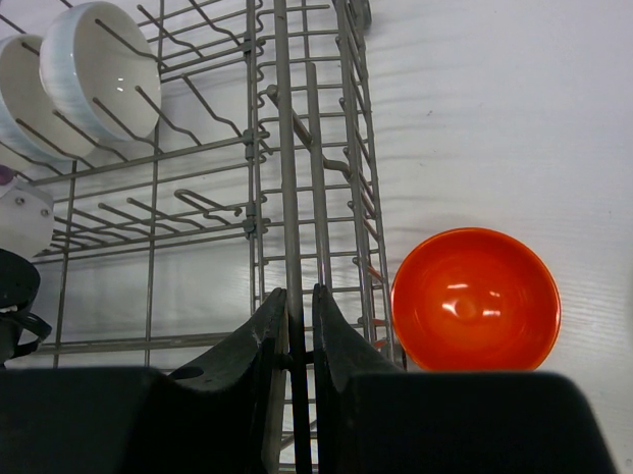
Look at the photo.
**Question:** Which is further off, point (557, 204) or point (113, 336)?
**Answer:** point (113, 336)

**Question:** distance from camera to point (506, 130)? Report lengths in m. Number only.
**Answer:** 0.343

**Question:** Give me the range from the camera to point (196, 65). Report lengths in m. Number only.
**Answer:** 0.442

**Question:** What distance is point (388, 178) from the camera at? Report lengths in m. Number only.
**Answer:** 0.362

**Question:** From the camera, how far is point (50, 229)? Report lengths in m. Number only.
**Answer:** 0.300

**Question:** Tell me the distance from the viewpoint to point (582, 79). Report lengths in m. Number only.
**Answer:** 0.334

